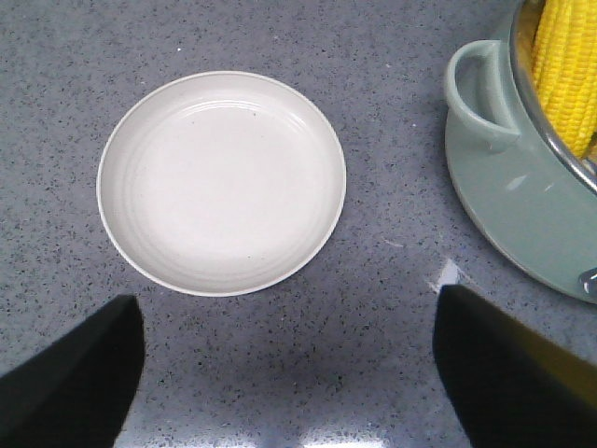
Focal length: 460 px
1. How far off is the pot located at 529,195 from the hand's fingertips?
22.9 cm
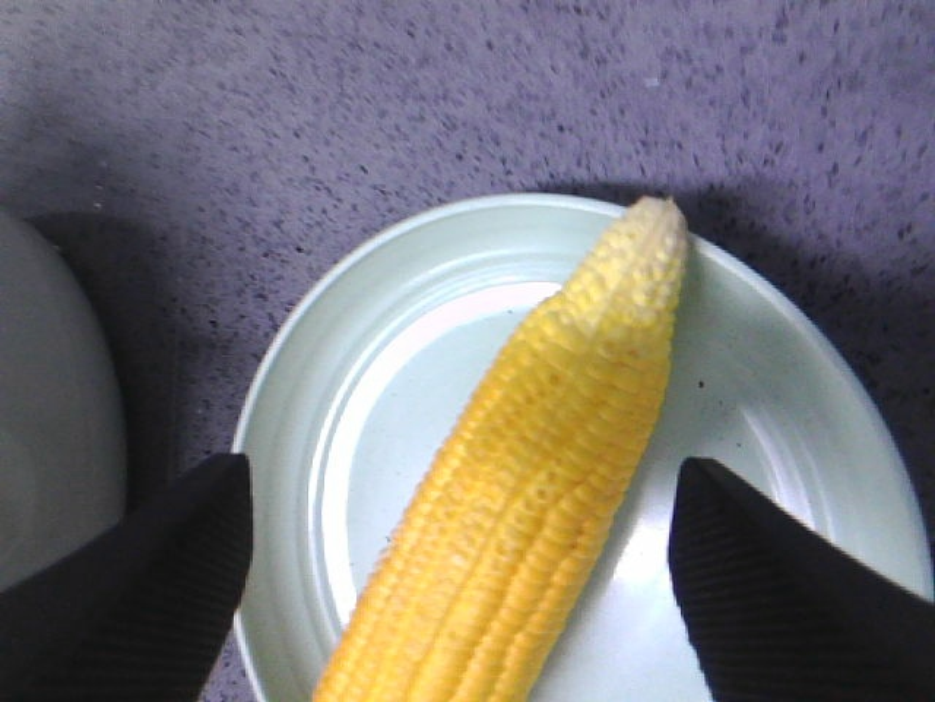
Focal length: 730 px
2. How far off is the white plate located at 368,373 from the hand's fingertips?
12.0 cm
